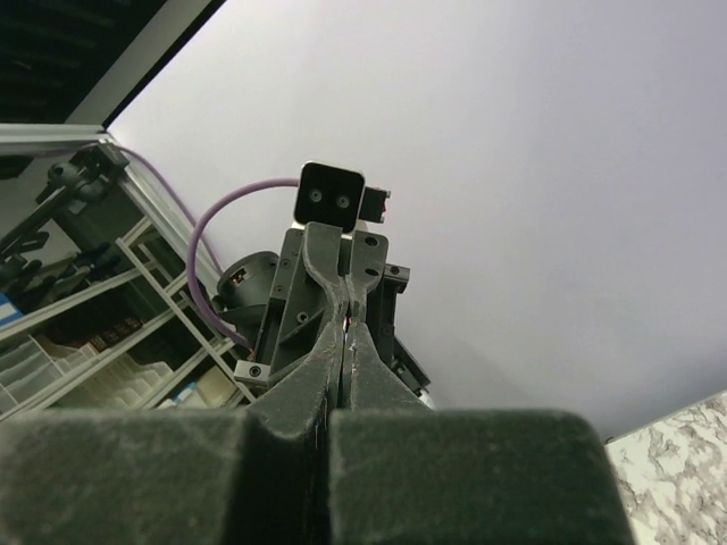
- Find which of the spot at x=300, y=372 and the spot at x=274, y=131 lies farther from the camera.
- The spot at x=274, y=131
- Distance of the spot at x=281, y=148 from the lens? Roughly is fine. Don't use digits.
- Seven hundred seventeen millimetres
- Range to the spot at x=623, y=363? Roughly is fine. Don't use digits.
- Seven hundred nineteen millimetres
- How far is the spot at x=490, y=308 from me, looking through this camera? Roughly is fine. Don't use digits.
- Seven hundred thirty-five millimetres
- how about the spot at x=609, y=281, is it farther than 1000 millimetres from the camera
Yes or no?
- No
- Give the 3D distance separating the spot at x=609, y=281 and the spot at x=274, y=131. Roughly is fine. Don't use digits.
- Five hundred seventy-three millimetres
